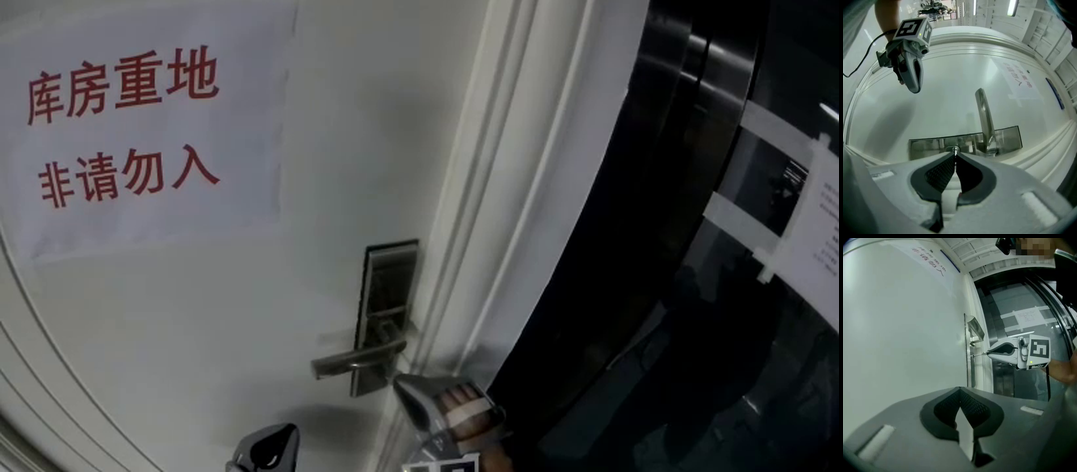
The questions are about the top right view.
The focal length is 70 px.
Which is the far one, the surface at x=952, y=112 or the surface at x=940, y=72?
surface at x=940, y=72
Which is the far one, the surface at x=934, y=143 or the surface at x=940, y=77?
surface at x=940, y=77
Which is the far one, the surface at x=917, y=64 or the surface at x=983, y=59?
surface at x=983, y=59
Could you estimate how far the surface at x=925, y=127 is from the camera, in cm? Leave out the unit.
17.8
